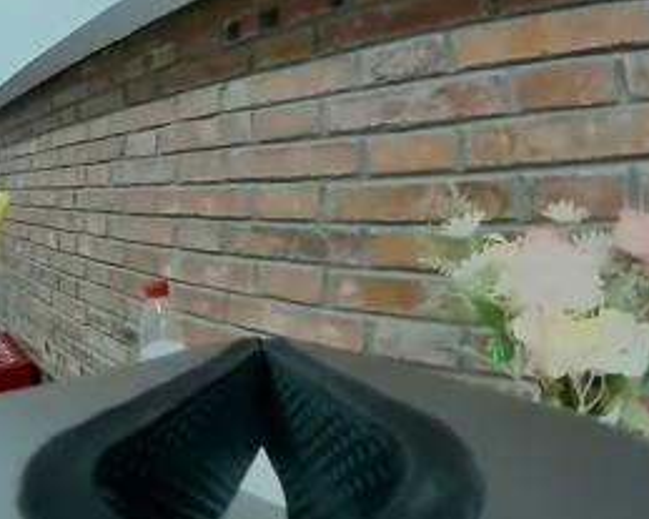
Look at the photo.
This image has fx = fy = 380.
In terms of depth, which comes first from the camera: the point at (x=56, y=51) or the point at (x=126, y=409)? the point at (x=126, y=409)
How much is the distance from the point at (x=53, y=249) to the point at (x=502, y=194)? 109.1 centimetres
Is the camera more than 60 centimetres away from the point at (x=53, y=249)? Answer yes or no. yes
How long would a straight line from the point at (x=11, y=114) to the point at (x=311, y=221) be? 136.1 centimetres
